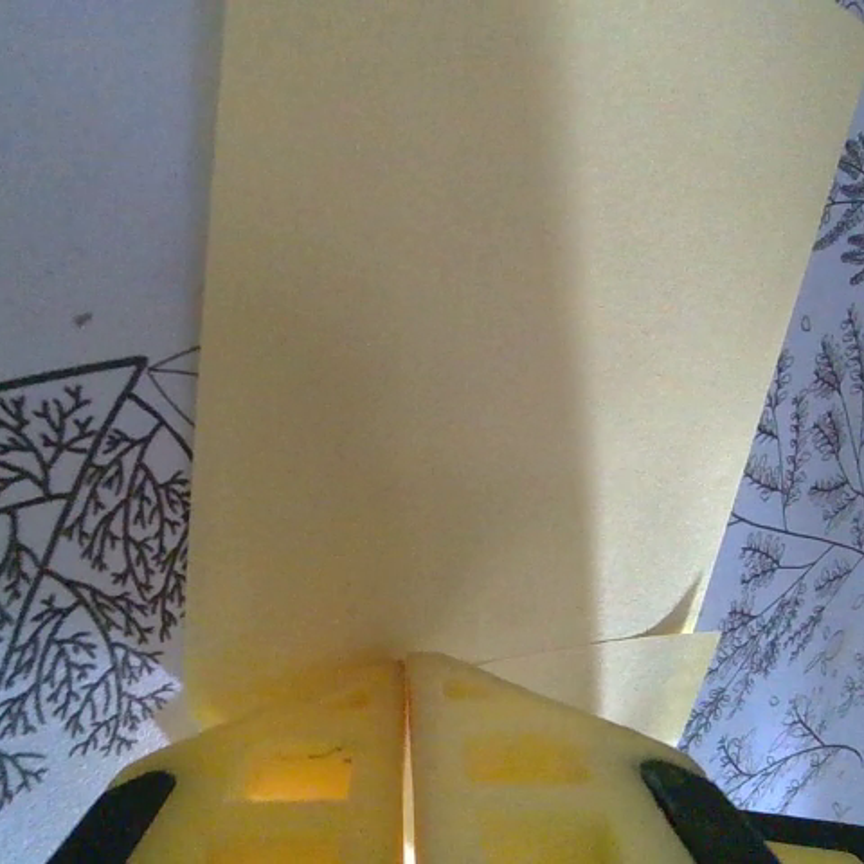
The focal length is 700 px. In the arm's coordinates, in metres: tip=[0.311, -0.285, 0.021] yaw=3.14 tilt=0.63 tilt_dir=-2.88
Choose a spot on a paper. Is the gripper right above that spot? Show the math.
Paper: at (499, 305)
Going straight down, the gripper lands at: (391, 675)
Error right in the image ≈ 0.016 m
Error up in the image ≈ 0.050 m
Image right, in the arm's axes = (cos(yaw), sin(yaw)) = (cos(3.14), sin(3.14)) = (-1.000, 0.002)
Image up, in the arm's axes = (-sin(yaw), cos(yaw)) = (-0.002, -1.000)
Move = error right · image right + error up · image up = 0.016 · (-1.000, 0.002) + 0.050 · (-0.002, -1.000) = (-0.016, -0.050) m
Target = tip + move = (0.311, -0.285) + (-0.016, -0.050) = (0.295, -0.335) m
Length of the move = √((-0.016)² + (-0.050)²) = 0.052 m
Lined up (within 0.02 m)? 0.052 ≥ 0.02, so no
